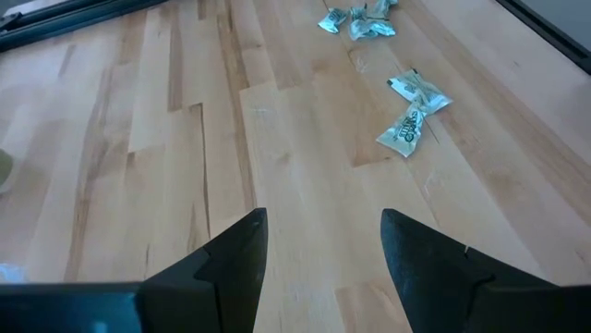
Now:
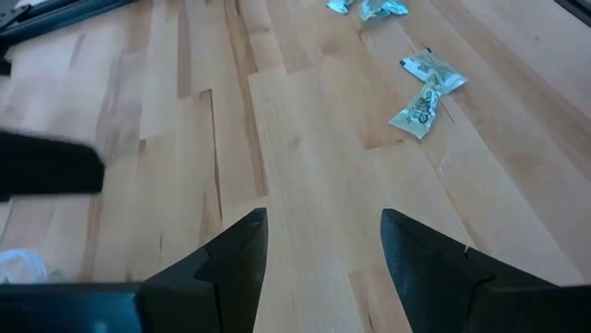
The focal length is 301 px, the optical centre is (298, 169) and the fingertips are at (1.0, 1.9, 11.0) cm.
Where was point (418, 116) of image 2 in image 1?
[404, 135]
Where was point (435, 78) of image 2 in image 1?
[421, 98]
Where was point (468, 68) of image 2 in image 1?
[452, 90]
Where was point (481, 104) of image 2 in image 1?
[464, 124]
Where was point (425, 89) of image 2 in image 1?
[411, 109]
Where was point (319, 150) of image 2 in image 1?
[308, 166]
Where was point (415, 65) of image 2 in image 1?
[401, 85]
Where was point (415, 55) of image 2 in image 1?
[401, 76]
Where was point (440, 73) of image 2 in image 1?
[426, 94]
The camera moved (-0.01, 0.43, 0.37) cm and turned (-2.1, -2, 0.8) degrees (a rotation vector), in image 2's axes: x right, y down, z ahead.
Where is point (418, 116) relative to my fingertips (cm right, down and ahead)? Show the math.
Same point in image 1: (404, 135)
Lens distortion: small
Corrected for the turn = (404, 135) rotated by (2.1, 2, -0.8) degrees = (416, 122)
Shift in y = 122 - 116 = 6 px, too small to triangulate
Depth by eye ≈ 25.3 cm
Right of the camera = (x - centre x) × depth / focal length = (418 - 298) × 25.3 / 301 = 10.1 cm
Down from the camera = (y - centre y) × depth / focal length = (116 - 169) × 25.3 / 301 = -4.5 cm
Offset = (right, down, depth) - fingertips = (10.1, -4.5, 25.3) - (1.0, 1.9, 11.0) = (9.1, -6.4, 14.3) cm
Between the fingers? no
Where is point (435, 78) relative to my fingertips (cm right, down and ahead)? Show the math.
Same point in image 1: (421, 98)
Lens distortion: small
Corrected for the turn = (421, 98) rotated by (2.1, 2, -0.8) degrees = (434, 83)
Shift in y = 83 - 78 = 5 px, too small to triangulate
Depth by eye ≈ 26.7 cm
Right of the camera ≈ 12.3 cm
Down from the camera ≈ -8.2 cm
Offset = (right, down, depth) - fingertips = (12.3, -8.2, 26.7) - (1.0, 1.9, 11.0) = (11.3, -10.1, 15.7) cm
Between the fingers? no
